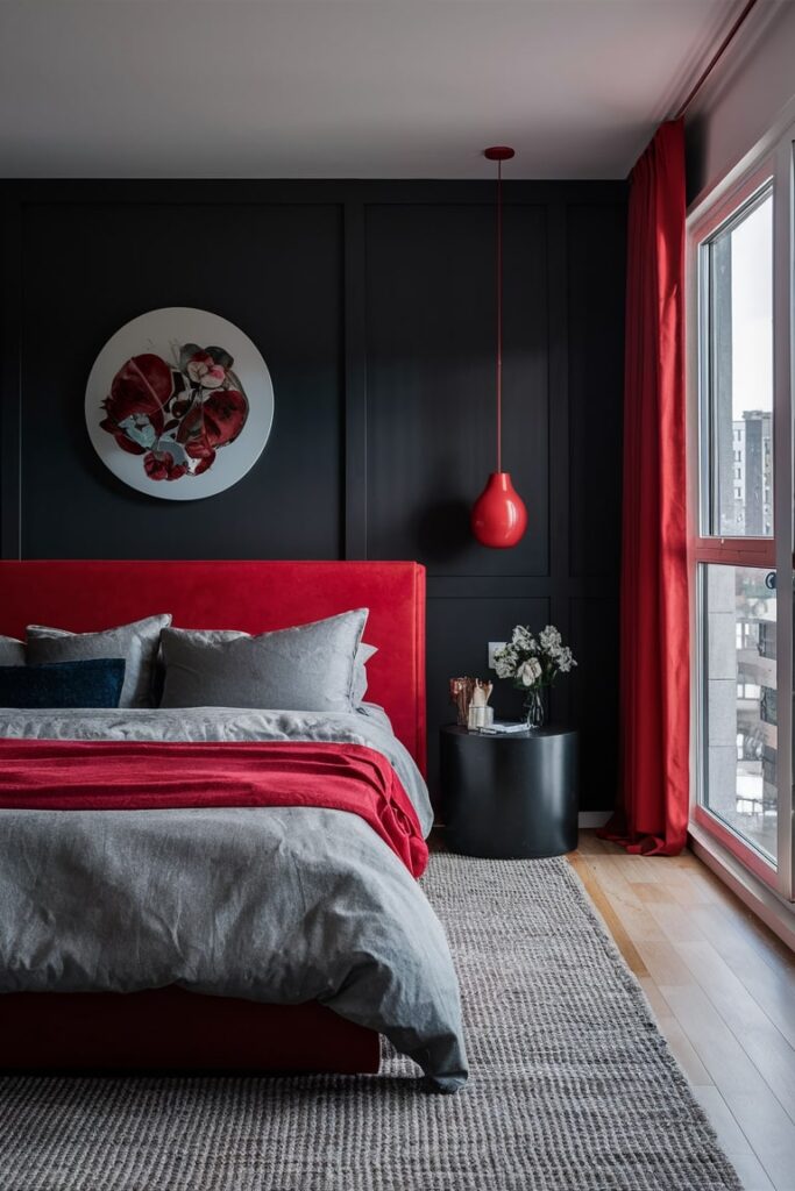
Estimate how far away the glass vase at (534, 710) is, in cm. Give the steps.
Opposite edges: (535, 685), (535, 729)
True size ≈ 17.0 cm
Apparent size = 729 - 685 = 44 px
Focal length ≈ 1070 px
Distance = focal length * true size / apparent size = 1070 * 17.0 / 44 = 413.4 cm
